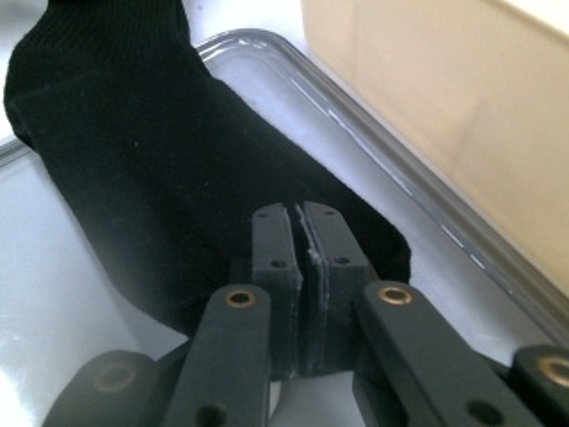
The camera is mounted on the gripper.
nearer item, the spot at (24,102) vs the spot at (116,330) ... The spot at (116,330).
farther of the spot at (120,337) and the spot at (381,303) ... The spot at (120,337).
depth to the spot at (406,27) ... 12.1 centimeters.
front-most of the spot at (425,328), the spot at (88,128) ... The spot at (425,328).
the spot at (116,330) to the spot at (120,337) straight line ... 0.5 centimeters.
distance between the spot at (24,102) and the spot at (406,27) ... 17.4 centimeters.
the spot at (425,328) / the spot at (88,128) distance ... 16.5 centimeters.
